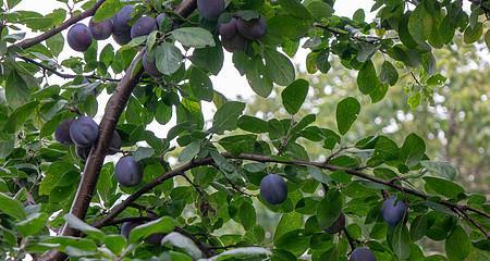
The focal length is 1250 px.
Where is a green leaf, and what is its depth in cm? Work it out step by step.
Position in the image: (151, 228)
Edges: (130, 237), (173, 221)
Apparent size = √((173 - 130)² + (237 - 221)²) = 46 px
Actual size ≈ 5.2 cm
Depth = focal length · actual size / apparent size = 1250 · 5.2 / 46 = 141.3 cm
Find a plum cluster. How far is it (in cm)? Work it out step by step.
Position in the image: (112, 28)
Edges: (66, 39), (164, 16)
Apparent size = √((164 - 66)² + (39 - 16)²) = 101 px
Actual size ≈ 15.6 cm
Depth = focal length · actual size / apparent size = 1250 · 15.6 / 101 = 193.1 cm
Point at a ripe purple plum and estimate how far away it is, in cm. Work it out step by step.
Position in the image: (84, 132)
Edges: (83, 147), (85, 116)
Apparent size = √((85 - 83)² + (147 - 116)²) = 31 px
Actual size ≈ 4.4 cm
Depth = focal length · actual size / apparent size = 1250 · 4.4 / 31 = 177.4 cm
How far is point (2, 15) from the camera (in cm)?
192.8
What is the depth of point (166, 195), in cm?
193.7
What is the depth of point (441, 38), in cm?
199.7
